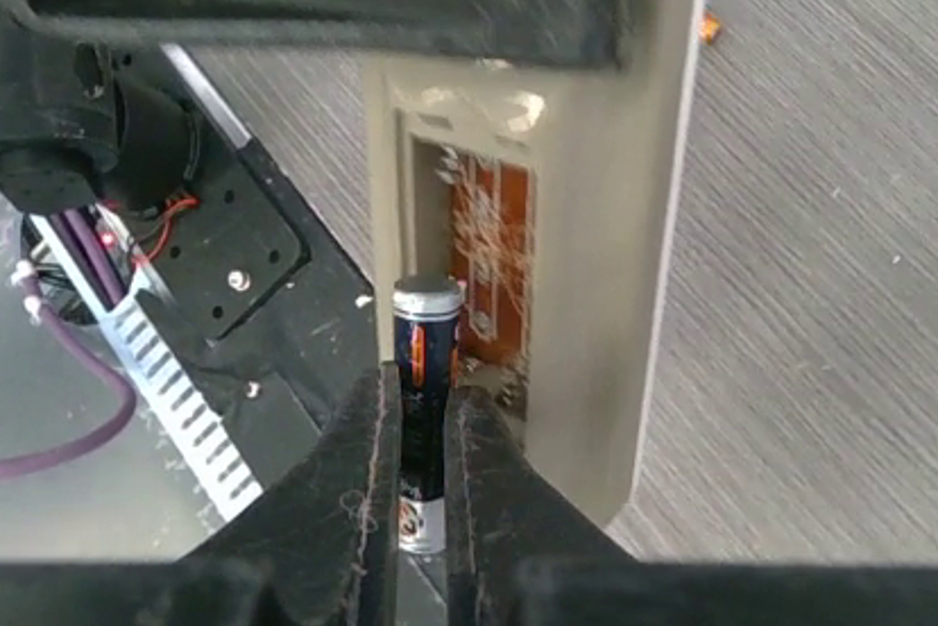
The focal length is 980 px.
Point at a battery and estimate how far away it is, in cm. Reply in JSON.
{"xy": [429, 295], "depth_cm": 12.6}
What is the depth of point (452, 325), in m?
0.129
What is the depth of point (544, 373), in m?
0.148
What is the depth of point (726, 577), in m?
0.034
